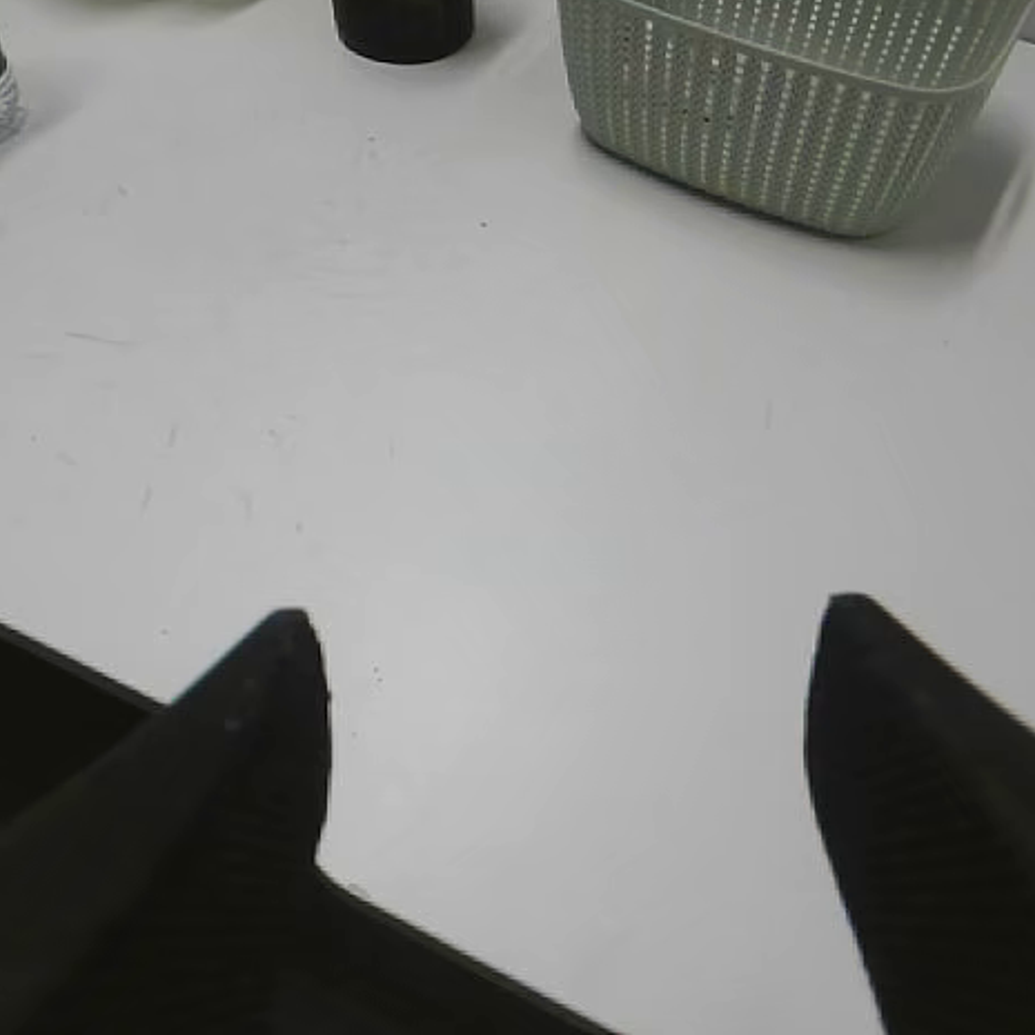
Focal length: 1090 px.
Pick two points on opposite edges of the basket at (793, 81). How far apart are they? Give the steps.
Real size ≈ 19.3 cm
Opposite edges: (573, 102), (987, 102)
Apparent size = 987 − 573 = 414 px
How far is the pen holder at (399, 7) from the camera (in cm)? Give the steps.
Real size ≈ 7.6 cm
Opposite edges: (334, 15), (475, 15)
Apparent size = 475 − 334 = 141 px
Distance from the camera = focal length × real size ÷ apparent size = 1090 × 7.6 ÷ 141 = 58.8 cm
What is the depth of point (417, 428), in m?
0.44
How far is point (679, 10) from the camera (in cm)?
61.2
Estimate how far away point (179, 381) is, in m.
0.45
